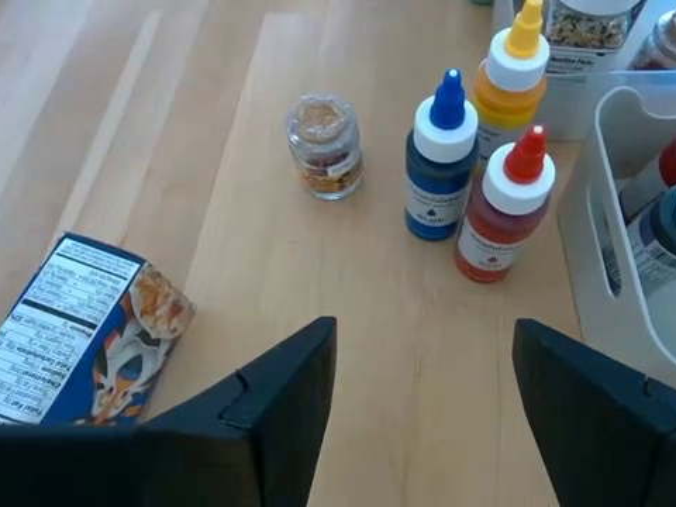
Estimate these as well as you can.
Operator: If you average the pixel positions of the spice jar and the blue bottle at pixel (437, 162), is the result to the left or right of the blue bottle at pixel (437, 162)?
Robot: Left
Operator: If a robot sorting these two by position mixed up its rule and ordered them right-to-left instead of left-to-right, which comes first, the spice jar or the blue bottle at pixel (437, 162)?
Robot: The blue bottle
